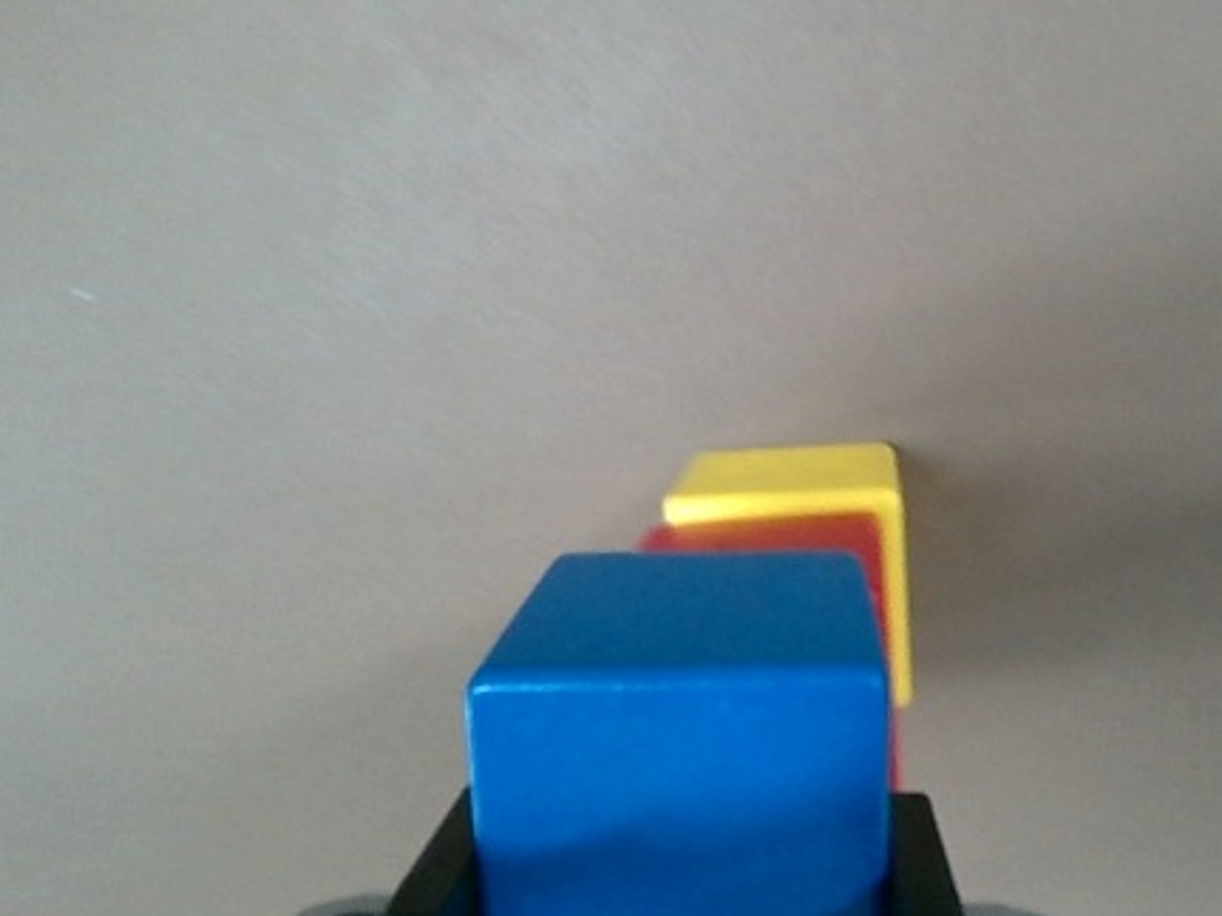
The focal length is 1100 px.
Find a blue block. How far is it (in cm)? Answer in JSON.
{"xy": [679, 792], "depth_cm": 13.1}
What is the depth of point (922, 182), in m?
0.261
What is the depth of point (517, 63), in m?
0.263
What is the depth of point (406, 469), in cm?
28.6
